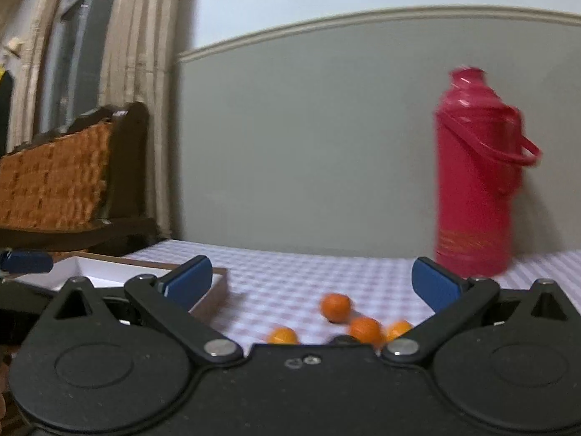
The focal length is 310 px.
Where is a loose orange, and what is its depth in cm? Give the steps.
Location: (336, 307)
Opposite edges: (319, 305), (352, 311)
Span in pixels = √((352 - 319)² + (311 - 305)²) = 34 px
True span ≈ 4.0 cm
Distance from the camera = focal length × true span / span in pixels = 310 × 4.0 / 34 = 36.5 cm
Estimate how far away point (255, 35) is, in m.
0.74
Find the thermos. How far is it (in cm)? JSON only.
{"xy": [474, 173], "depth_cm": 44.8}
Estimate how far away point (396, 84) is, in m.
0.63
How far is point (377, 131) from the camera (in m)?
0.65
